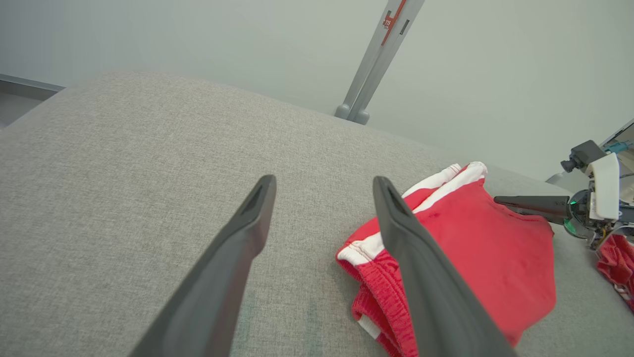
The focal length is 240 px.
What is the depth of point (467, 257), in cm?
24.8
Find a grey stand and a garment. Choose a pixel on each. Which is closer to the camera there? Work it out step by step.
Grey stand: pixel (376, 59), depth ≈ 63.9 cm
Garment: pixel (475, 243), depth ≈ 26.4 cm
Depths: 26.4 < 63.9
Closer: garment
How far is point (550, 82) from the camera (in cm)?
67.6
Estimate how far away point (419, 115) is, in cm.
75.9
